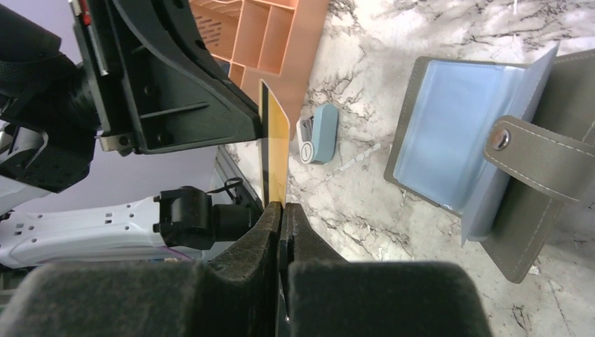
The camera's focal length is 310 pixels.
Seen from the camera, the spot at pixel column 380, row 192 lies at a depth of 28 centimeters.
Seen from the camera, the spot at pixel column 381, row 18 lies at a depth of 29 centimeters.
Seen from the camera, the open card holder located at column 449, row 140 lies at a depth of 21 centimeters.
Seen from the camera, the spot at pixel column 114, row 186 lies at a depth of 68 centimeters.
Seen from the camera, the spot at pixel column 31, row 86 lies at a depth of 21 centimeters.
